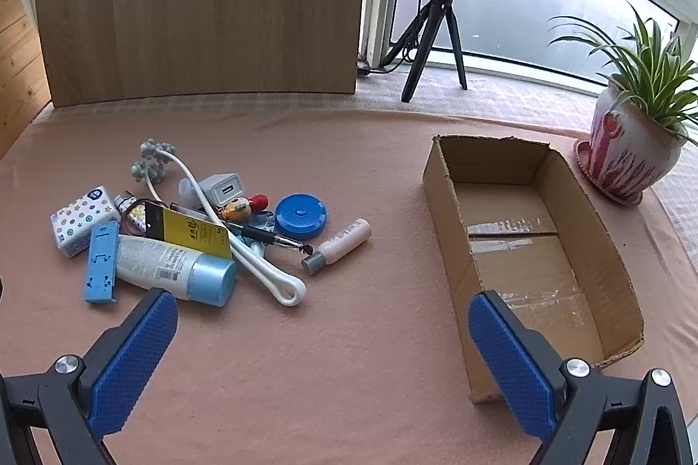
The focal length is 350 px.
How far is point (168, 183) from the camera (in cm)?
37.0
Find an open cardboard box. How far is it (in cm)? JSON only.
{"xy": [449, 228], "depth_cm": 29.8}
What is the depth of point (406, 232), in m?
0.34
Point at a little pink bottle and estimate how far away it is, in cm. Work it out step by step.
Position in the image: (342, 242)
Opposite edges: (303, 269), (370, 225)
Span in the image = √((370 − 303)² + (269 − 225)²) = 80 px
True span ≈ 7.4 cm
Depth = focal length × true span / span in the image = 350 × 7.4 / 80 = 32.4 cm
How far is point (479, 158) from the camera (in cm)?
36.2
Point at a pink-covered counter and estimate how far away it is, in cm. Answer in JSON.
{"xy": [320, 363], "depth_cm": 24.5}
